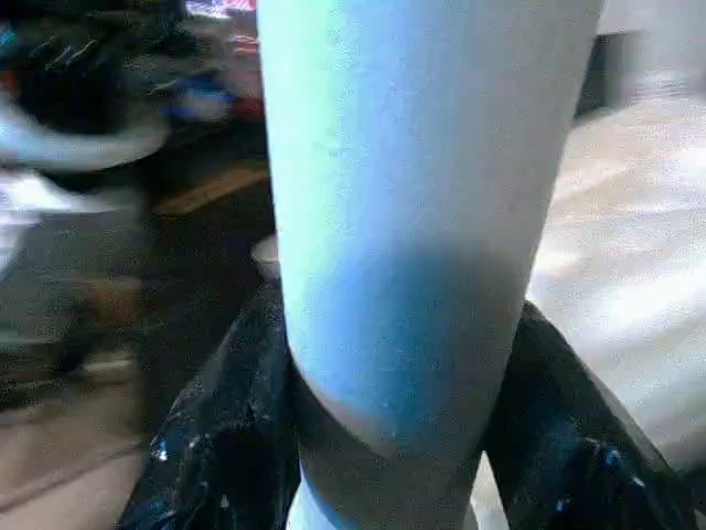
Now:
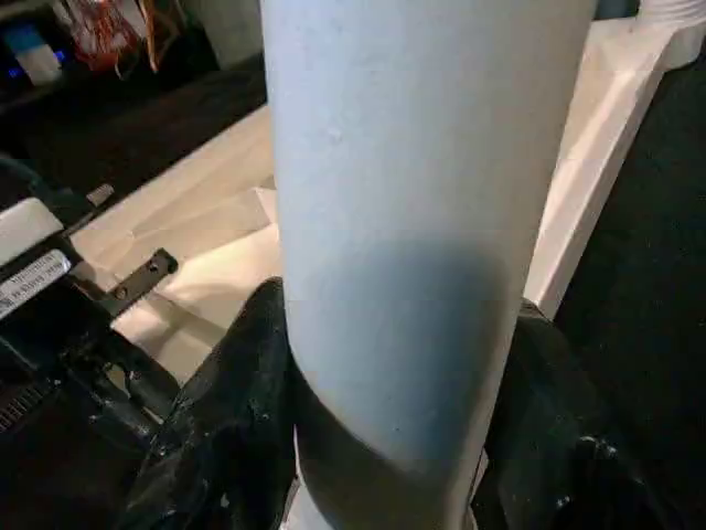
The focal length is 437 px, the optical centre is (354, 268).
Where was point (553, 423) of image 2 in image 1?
on the gripper
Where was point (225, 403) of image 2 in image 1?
on the gripper
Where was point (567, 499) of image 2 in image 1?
on the gripper
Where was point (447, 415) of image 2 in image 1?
on the gripper
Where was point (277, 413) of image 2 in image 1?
on the gripper
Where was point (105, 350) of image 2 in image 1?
hidden
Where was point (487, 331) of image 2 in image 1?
on the gripper
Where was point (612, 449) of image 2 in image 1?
on the gripper
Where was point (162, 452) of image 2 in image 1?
on the gripper
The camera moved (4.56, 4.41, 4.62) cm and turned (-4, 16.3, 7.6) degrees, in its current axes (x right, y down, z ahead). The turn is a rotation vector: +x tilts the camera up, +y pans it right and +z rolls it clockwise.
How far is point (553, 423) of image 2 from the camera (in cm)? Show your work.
In image 1: it moves with the camera, so can't triangulate
Depth by eye ≈ 6.9 cm
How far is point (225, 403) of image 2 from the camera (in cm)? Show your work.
In image 1: it moves with the camera, so can't triangulate
Depth by eye ≈ 6.5 cm
